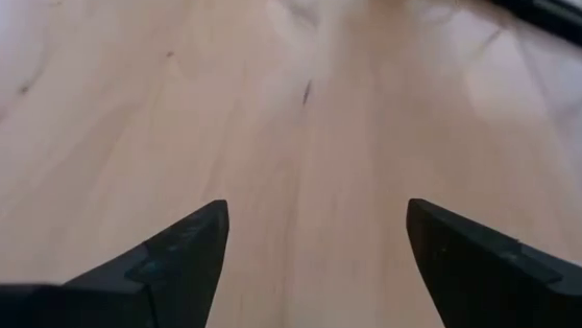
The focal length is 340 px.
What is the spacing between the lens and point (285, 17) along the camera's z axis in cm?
26.5

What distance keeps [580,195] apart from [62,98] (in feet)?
1.165

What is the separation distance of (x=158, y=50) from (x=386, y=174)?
0.155m

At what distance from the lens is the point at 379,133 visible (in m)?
0.227

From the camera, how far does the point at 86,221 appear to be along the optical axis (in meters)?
0.134

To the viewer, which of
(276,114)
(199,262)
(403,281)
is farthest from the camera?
(276,114)

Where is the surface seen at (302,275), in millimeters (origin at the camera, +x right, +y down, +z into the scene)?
(5, 50, 154)

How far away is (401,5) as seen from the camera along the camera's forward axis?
1.147 ft

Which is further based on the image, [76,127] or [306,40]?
[306,40]

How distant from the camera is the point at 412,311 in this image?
16.2 cm

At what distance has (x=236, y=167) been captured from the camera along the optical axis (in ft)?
0.568

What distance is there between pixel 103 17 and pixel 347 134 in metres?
0.164

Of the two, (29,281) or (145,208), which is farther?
(145,208)

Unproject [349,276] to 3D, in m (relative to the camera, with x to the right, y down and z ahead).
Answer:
(0.028, 0.053, 0.161)

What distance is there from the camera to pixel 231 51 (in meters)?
0.221

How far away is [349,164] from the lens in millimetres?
202

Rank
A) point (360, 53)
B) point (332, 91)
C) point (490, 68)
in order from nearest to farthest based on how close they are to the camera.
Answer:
point (332, 91) < point (360, 53) < point (490, 68)

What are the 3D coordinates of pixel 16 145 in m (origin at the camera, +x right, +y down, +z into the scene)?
(-0.117, -0.008, 0.140)

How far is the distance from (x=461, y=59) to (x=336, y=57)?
0.486ft

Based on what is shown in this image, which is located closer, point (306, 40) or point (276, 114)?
point (276, 114)

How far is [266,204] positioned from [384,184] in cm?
7.6

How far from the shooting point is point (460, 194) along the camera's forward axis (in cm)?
22.0
